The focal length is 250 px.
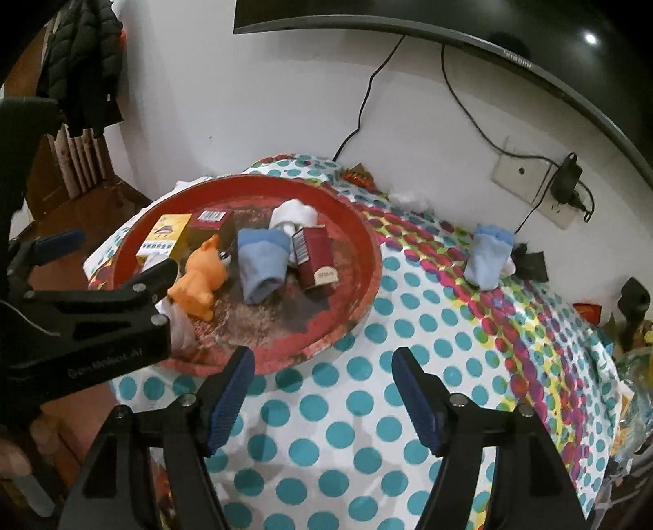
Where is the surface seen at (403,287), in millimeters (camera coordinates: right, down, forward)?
(99, 8, 296)

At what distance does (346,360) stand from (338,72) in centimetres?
47.5

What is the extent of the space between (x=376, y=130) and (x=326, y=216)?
201 mm

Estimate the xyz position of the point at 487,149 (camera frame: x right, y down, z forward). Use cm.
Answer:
(26.4, -21.2, 29.6)

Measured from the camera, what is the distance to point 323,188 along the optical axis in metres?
0.359

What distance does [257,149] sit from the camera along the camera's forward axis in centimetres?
57.0

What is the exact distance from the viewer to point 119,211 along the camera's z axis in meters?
1.167

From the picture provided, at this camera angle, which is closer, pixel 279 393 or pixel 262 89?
pixel 279 393

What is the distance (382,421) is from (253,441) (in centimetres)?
11.0

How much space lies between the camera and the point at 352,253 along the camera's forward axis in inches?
12.79

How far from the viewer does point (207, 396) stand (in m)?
0.074

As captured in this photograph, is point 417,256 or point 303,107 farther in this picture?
point 303,107

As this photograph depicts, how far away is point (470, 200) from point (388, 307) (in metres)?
0.269

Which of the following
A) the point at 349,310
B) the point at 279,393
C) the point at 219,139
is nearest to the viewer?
the point at 279,393

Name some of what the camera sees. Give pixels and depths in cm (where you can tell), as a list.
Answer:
- dark screen (408,20)
- blue sock (487,256): 29.2 cm

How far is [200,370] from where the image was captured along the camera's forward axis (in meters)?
0.162

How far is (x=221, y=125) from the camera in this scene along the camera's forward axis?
57.9 centimetres

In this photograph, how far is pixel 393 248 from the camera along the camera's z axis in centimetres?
34.2
